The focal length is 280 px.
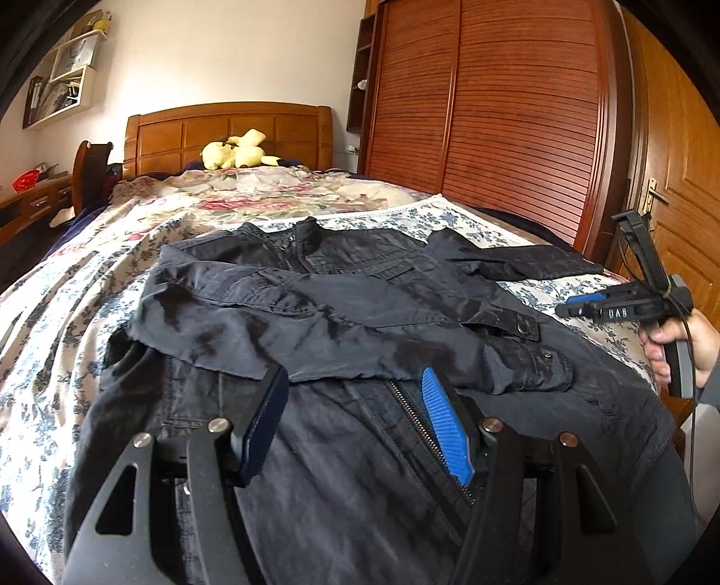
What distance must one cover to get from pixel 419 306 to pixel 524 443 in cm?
22.2

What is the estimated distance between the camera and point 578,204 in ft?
2.042

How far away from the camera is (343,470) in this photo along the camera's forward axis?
0.134 metres

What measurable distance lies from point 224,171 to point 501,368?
1.564 metres

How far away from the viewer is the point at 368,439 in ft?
0.511

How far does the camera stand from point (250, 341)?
239 mm

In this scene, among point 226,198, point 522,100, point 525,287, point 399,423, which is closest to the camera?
point 399,423

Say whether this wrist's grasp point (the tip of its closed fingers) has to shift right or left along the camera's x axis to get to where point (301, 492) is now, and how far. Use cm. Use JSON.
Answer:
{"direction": "left", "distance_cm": 3.0}

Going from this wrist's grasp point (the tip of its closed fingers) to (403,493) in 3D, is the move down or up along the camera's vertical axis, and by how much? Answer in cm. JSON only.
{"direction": "down", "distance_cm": 7.1}

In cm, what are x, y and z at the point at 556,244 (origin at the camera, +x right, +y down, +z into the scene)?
(55.8, -15.4, 61.7)

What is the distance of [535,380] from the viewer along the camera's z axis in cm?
19.2

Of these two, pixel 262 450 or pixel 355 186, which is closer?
pixel 262 450

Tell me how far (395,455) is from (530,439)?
0.100 metres

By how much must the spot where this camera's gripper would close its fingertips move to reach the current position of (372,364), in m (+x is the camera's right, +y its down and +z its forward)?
(0.012, 0.015, 0.078)

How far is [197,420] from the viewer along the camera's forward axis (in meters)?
0.162

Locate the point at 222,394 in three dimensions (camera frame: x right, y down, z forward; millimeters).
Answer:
(-106, 74, 189)

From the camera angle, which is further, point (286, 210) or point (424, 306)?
point (286, 210)

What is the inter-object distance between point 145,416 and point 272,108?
1.946 meters

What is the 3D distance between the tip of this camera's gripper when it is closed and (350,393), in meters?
0.076

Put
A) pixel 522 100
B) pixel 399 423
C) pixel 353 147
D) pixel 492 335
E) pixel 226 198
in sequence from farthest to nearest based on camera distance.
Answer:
pixel 353 147, pixel 226 198, pixel 522 100, pixel 492 335, pixel 399 423

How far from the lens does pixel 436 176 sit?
3.742 feet

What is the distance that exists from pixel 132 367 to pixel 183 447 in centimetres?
18.1

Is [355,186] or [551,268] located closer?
[551,268]

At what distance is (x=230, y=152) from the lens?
1.314 metres

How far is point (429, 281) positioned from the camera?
0.395 metres

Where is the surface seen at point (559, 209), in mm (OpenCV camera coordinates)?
(656, -293, 687)

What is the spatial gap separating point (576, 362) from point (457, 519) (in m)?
0.222
